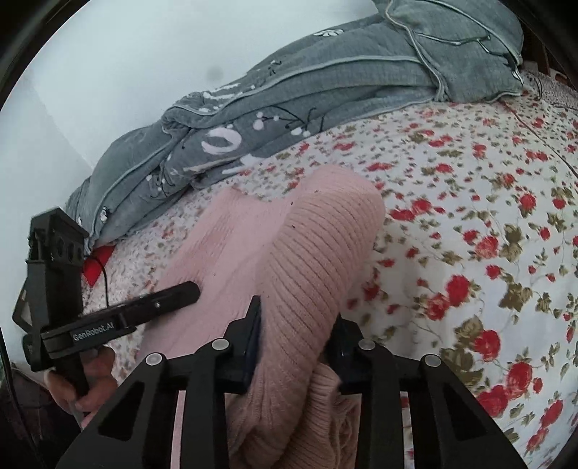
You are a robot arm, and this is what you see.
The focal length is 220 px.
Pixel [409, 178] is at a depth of 20.9 centimeters.
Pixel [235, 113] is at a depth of 40.1 centimeters.
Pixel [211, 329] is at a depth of 14.2 centimeters.
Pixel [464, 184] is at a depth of 16.5 centimeters.
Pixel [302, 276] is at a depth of 9.1 centimeters.
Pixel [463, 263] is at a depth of 12.0 centimeters.
